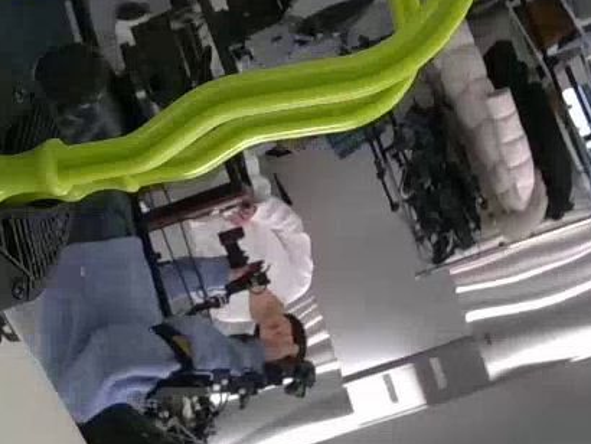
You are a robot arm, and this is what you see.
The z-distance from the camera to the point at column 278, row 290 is 228 cm.
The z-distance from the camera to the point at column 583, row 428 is 353 cm.
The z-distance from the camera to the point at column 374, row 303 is 534 cm.
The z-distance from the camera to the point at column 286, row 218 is 221 cm.
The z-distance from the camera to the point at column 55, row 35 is 104 cm.
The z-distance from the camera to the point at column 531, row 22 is 367 cm.
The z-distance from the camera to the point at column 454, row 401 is 419 cm.
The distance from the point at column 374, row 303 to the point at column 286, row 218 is 330 cm.
